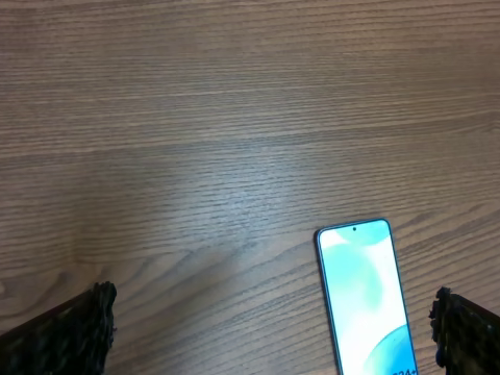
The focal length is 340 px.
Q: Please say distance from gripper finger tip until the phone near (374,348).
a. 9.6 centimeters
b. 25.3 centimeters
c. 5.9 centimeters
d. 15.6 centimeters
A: b
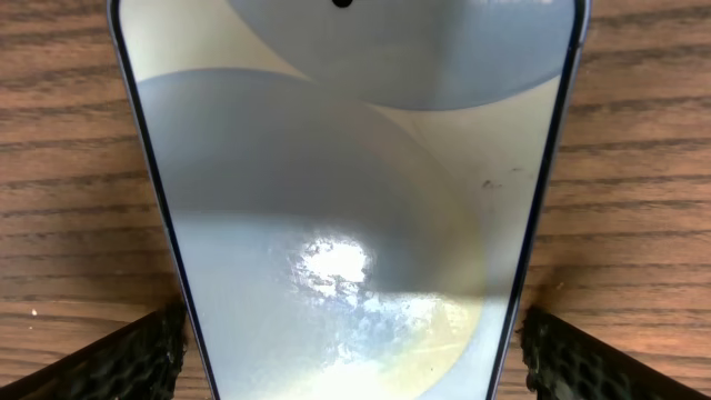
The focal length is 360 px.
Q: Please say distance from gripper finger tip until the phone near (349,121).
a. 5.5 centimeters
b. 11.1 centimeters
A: a
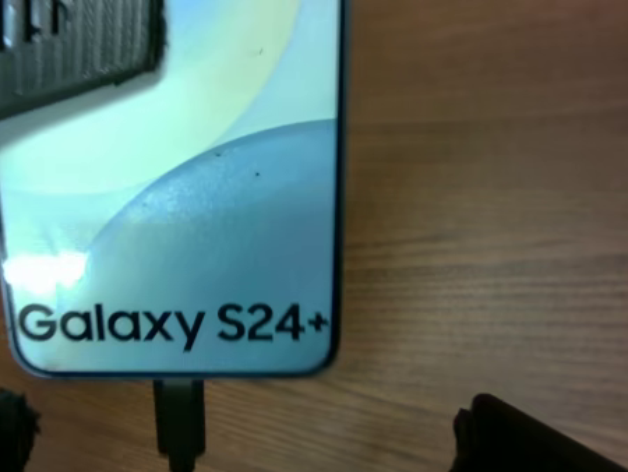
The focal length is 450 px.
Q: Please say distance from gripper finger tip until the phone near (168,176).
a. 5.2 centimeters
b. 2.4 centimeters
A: a
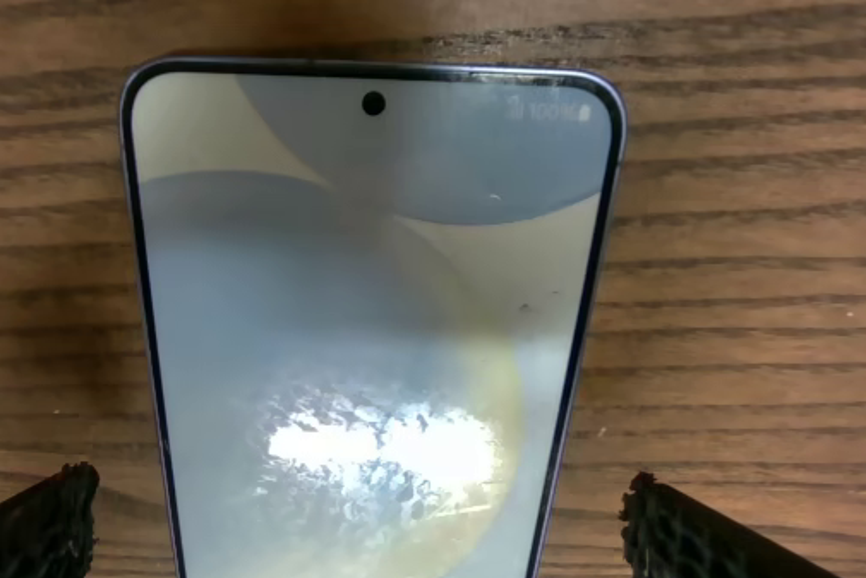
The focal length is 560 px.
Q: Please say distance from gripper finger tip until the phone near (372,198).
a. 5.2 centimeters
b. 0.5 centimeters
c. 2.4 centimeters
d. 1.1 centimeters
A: a
